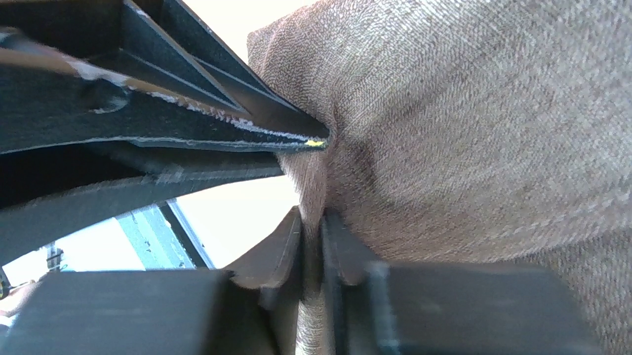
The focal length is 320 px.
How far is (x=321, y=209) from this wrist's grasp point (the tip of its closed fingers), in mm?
20

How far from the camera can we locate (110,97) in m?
0.070

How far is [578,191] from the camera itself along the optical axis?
0.089 m

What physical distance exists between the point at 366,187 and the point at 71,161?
100 millimetres

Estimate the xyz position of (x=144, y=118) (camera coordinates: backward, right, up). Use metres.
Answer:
(-0.079, -0.042, 0.014)

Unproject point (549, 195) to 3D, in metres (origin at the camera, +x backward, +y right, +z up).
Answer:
(-0.094, 0.071, -0.006)

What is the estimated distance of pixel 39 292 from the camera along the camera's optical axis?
0.033 metres

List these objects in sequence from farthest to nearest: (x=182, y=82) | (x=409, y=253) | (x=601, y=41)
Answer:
(x=409, y=253) > (x=182, y=82) > (x=601, y=41)

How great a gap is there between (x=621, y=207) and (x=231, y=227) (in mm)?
207

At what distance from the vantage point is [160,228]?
313mm

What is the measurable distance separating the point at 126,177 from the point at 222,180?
0.099 ft

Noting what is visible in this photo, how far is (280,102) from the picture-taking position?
12.3cm

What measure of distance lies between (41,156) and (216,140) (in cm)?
4.2

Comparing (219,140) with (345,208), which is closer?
(219,140)

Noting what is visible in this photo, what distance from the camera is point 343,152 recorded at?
0.442 ft

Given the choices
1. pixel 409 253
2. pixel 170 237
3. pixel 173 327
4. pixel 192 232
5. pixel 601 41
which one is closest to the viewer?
pixel 173 327

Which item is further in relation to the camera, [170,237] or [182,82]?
[170,237]

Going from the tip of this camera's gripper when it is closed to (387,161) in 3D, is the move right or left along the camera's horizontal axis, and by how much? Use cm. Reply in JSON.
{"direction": "right", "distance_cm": 3.0}

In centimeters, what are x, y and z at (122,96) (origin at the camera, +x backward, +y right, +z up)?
(-7.2, -4.3, 1.8)

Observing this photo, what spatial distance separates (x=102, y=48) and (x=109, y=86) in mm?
38

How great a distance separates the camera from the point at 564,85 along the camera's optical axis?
86 millimetres

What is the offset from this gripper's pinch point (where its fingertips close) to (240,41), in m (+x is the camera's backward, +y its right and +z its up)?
(-0.016, -0.037, 0.087)

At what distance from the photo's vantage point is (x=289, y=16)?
128mm

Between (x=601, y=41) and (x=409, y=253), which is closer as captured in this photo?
(x=601, y=41)

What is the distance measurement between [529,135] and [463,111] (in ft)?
0.066

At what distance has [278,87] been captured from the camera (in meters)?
0.135

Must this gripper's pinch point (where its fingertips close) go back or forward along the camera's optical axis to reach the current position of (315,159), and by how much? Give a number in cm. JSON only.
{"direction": "back", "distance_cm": 1.8}
